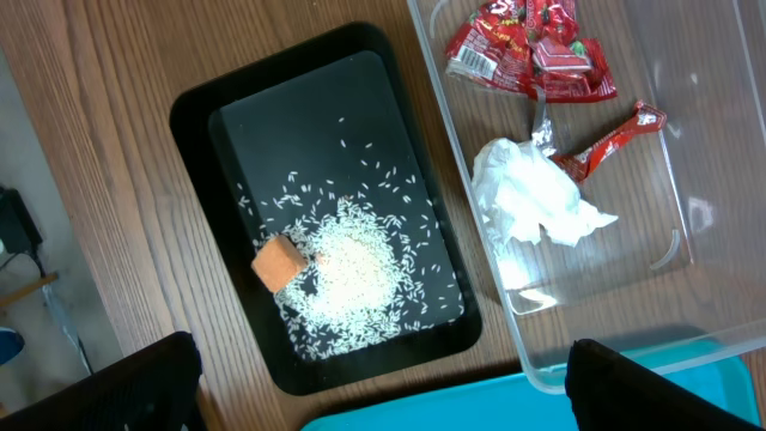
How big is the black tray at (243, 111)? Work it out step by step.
Physical size ≈ 27.6 cm
Edges: (268, 57), (393, 370)
Size in pixels = √((393 − 268)² + (370 − 57)²) = 337 px
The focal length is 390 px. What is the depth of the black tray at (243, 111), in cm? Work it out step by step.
Depth = focal length × physical size / size in pixels = 390 × 27.6 / 337 = 31.9 cm
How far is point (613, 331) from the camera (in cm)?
34.0
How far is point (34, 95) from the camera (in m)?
0.354
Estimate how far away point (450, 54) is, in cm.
30.6
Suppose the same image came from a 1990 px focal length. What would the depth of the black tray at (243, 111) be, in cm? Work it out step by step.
Depth = focal length × physical size / size in pixels = 1990 × 27.6 / 337 = 163.0 cm
